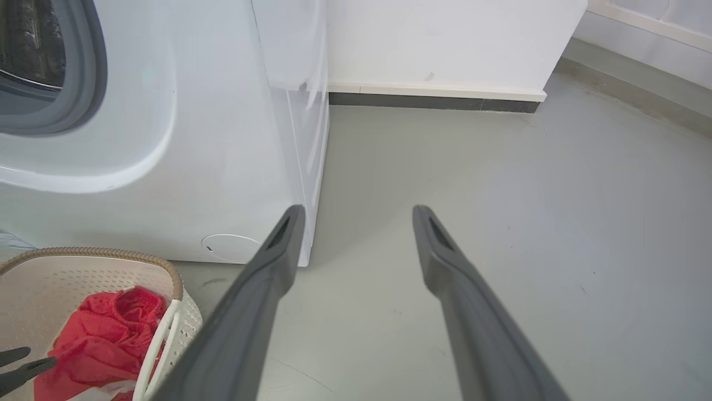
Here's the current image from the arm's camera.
camera-to-spot at pixel (255, 19) distance:
8.0 inches
more distant of the spot at pixel (631, 298) / the dark skirting strip @ (433, 103):
The dark skirting strip @ (433, 103)
proximity winner the spot at pixel (300, 174) vs the spot at pixel (301, 292):
The spot at pixel (300, 174)
depth reading for the spot at pixel (646, 35):
39.6 inches
depth of the spot at pixel (168, 348):
12.6 inches
